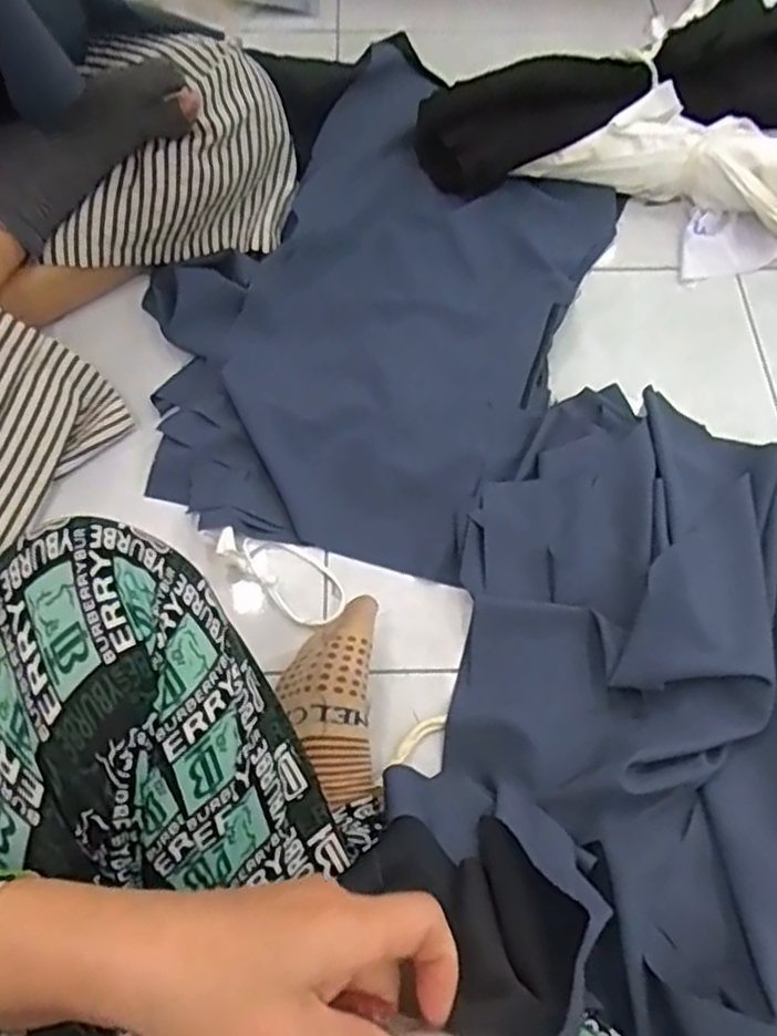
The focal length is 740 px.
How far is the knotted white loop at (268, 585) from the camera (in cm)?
57.5
